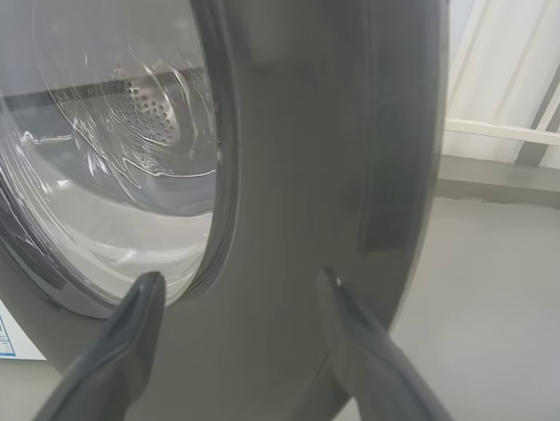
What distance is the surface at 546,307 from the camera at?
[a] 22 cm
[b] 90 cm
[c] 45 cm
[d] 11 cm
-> [b] 90 cm
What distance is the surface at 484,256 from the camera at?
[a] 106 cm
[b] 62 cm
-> [a] 106 cm
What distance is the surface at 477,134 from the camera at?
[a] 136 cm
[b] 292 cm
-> [a] 136 cm
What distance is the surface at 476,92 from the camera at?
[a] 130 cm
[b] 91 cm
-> [a] 130 cm
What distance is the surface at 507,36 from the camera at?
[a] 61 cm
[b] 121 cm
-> [b] 121 cm
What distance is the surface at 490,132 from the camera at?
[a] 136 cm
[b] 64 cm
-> [a] 136 cm
